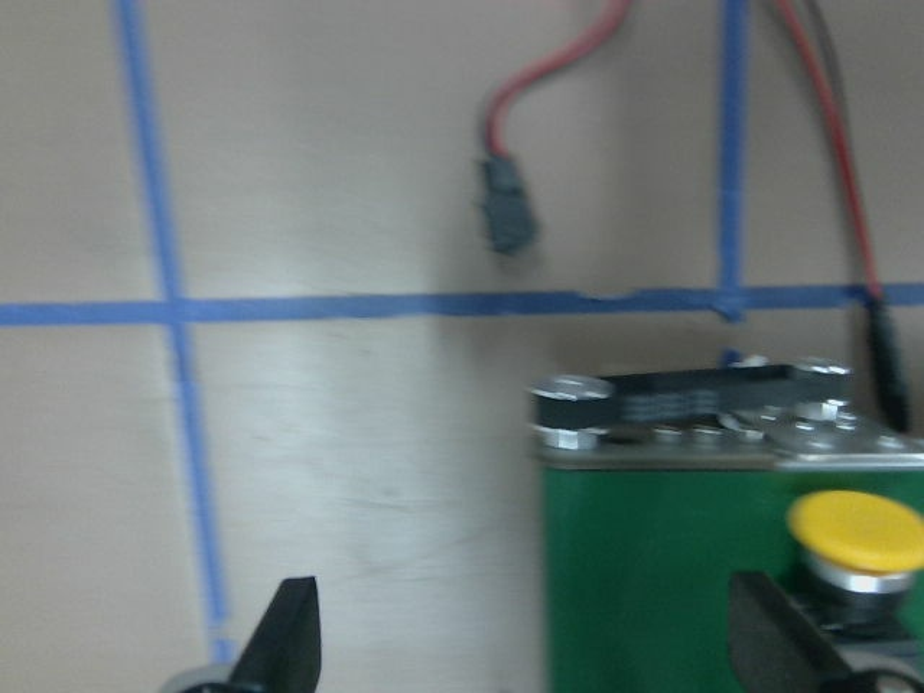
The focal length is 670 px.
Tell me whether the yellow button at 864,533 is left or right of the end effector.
right
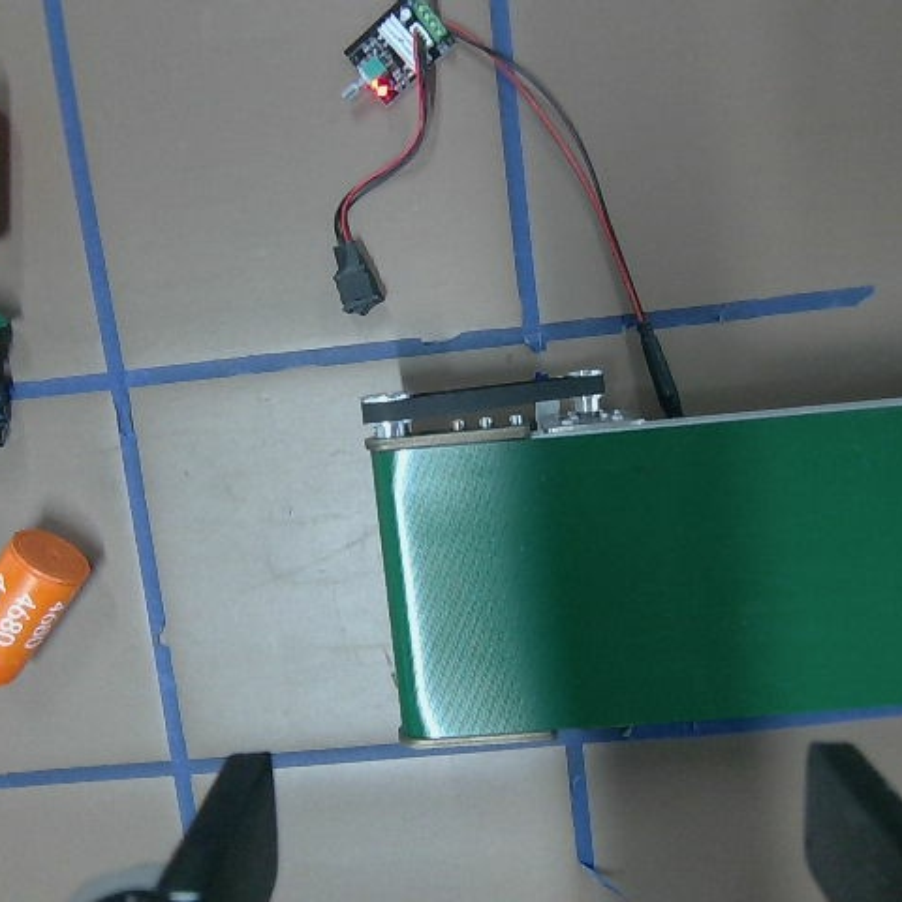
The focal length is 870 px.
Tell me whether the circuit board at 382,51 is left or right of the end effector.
left
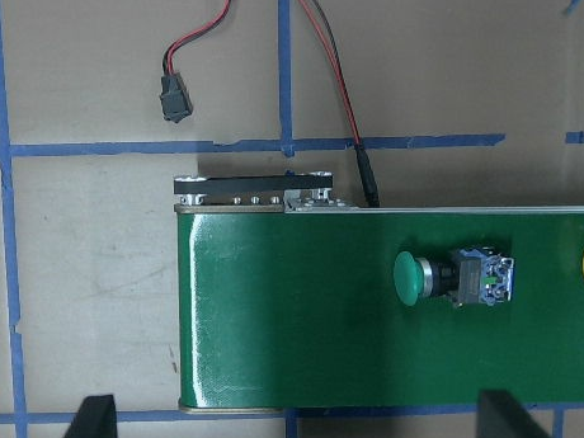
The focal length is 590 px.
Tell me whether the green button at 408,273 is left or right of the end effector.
right
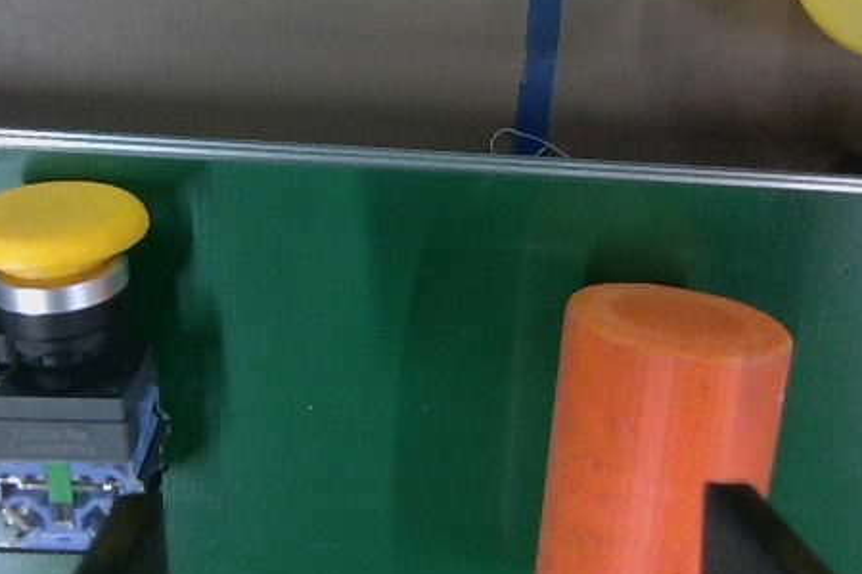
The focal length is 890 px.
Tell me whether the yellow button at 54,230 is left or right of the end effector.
left
